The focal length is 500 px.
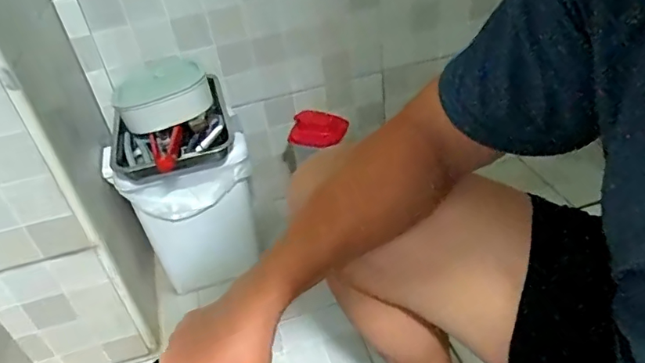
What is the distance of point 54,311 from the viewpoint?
85.0 centimetres

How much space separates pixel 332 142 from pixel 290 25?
288 millimetres

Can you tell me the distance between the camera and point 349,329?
0.93 m

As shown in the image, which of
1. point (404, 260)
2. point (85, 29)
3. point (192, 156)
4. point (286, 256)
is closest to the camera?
point (286, 256)

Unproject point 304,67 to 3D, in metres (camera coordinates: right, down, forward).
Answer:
(-0.042, -0.273, 1.189)

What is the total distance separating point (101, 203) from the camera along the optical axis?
1.01 metres

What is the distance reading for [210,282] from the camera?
1.14 metres

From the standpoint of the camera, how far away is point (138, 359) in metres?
0.95

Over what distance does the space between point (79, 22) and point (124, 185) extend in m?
0.34

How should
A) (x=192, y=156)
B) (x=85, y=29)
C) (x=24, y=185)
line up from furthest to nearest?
(x=85, y=29) → (x=192, y=156) → (x=24, y=185)

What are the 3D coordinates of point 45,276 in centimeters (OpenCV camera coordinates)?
(-45.0, 15.4, 80.4)

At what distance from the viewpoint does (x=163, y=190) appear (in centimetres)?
90.3

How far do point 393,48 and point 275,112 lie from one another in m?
0.36

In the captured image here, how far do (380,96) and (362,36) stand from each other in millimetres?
167

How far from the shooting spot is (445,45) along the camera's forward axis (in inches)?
52.10

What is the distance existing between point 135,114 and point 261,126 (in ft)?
1.24

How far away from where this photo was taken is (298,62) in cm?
117.6

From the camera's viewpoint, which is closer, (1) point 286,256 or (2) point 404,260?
(1) point 286,256

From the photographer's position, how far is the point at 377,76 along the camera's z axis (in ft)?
4.24

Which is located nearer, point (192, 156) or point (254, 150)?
point (192, 156)

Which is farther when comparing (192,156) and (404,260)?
(192,156)

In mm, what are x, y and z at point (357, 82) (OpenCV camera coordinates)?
(89, -254, 1272)

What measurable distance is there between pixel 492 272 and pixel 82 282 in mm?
679
